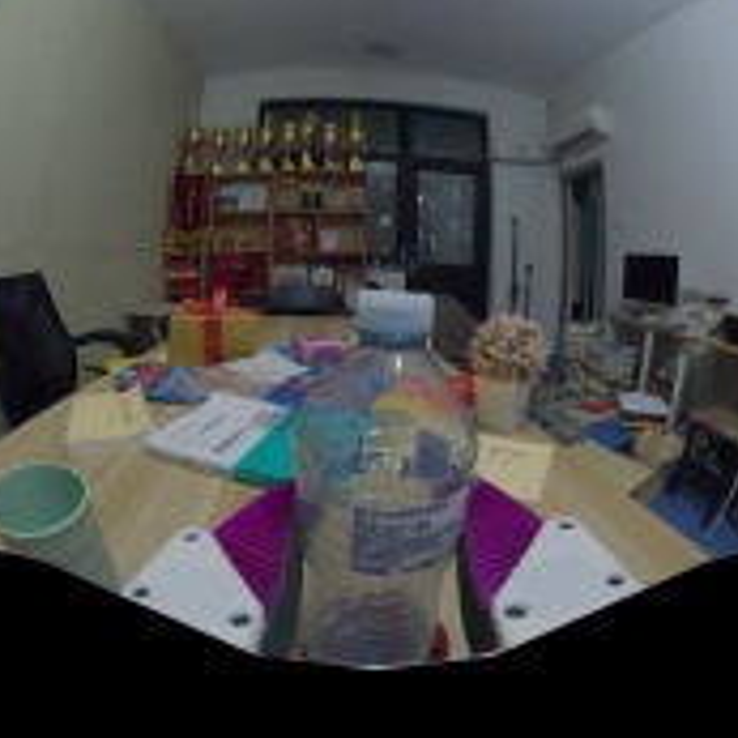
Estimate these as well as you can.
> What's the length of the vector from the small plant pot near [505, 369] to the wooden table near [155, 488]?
The segment joining the small plant pot near [505, 369] and the wooden table near [155, 488] has a length of 0.47 metres.
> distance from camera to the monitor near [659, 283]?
The range from the camera to the monitor near [659, 283] is 1.88 metres.
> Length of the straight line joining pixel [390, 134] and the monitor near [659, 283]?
The distance separating pixel [390, 134] and the monitor near [659, 283] is roughly 2.76 metres.
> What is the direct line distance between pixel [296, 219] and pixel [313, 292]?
Measured in 3D, the distance from pixel [296, 219] to pixel [313, 292] is 1.10 metres.
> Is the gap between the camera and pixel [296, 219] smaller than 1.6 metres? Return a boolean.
False
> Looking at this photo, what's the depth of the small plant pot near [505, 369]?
The depth of the small plant pot near [505, 369] is 0.50 metres.
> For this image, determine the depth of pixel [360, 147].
The distance between the lens and pixel [360, 147] is 2.90 metres.
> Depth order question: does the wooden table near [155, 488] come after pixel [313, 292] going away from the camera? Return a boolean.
False
